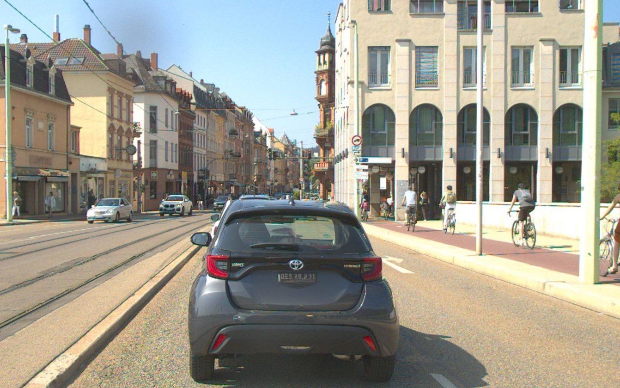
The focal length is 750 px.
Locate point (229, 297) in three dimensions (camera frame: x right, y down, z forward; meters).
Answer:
(-0.64, 0.78, 5.87)

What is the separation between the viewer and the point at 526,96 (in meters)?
45.5

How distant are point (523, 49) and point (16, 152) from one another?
32439 mm

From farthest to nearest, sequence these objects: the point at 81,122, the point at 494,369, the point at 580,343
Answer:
1. the point at 81,122
2. the point at 580,343
3. the point at 494,369

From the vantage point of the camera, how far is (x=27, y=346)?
702 centimetres

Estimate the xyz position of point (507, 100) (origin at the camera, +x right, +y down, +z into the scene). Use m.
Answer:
(11.86, -5.34, 45.48)

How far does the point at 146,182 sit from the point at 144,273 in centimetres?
5968

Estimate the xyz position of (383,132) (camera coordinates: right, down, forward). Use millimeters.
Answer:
(4428, -3535, 45528)

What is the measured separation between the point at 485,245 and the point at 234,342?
657 inches

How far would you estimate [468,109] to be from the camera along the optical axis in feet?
150

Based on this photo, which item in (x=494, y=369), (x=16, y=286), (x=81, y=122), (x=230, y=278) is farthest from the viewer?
(x=81, y=122)

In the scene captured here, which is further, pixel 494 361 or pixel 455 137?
pixel 455 137

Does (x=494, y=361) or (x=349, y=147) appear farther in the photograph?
(x=349, y=147)

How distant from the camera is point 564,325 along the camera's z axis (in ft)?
31.1

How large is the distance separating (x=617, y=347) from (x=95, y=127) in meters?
62.0

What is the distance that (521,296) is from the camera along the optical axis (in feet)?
40.0

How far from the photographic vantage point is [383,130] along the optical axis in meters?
45.6

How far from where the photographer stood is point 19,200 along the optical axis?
46.2 m

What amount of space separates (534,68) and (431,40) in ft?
20.8

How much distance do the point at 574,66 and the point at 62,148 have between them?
3618 centimetres

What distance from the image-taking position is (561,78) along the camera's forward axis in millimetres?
51196

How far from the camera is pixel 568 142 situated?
151 feet

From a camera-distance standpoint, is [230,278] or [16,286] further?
[16,286]
